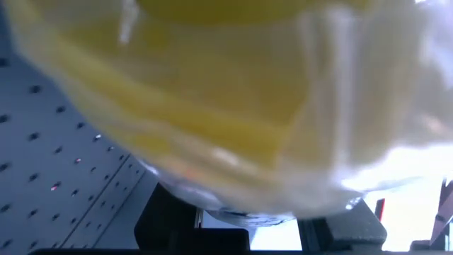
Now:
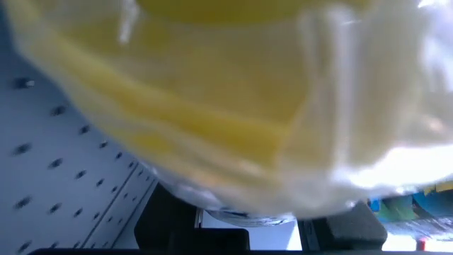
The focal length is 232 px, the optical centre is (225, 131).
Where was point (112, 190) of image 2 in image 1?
[105, 177]
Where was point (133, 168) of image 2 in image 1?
[123, 161]
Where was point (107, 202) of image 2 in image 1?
[101, 188]
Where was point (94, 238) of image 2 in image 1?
[89, 218]
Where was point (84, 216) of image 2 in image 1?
[81, 196]
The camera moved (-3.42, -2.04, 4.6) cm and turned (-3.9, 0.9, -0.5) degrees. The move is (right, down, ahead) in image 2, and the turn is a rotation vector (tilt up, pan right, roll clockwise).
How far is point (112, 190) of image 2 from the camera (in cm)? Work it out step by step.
Same point in image 1: (105, 177)
Lens distortion: small
With the camera's turn undone = (105, 177) rotated by (3.9, -0.9, 0.5) degrees = (101, 160)
Shift in y = 160 - 190 = -30 px
Pixels from centre = 160 - 131 = 29 px
Depth = (focal length * move down - pixels from centre * move ahead) / shift = (232 * (-2.04) - 29 * 4.6) / (-30) = (-473.28 - 133.4) / (-30) = -606.68 / (-30) = 20.2 cm
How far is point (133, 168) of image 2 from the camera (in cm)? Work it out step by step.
Same point in image 1: (123, 161)
Lens distortion: small
With the camera's turn undone = (123, 161) rotated by (3.9, -0.9, 0.5) degrees = (119, 144)
Shift in y = 144 - 168 = -24 px
Pixels from centre = 144 - 131 = 13 px
Depth = (focal length * move down - pixels from centre * move ahead) / shift = (232 * (-2.04) - 13 * 4.6) / (-24) = (-473.28 - 59.8) / (-24) = -533.08 / (-24) = 22.2 cm
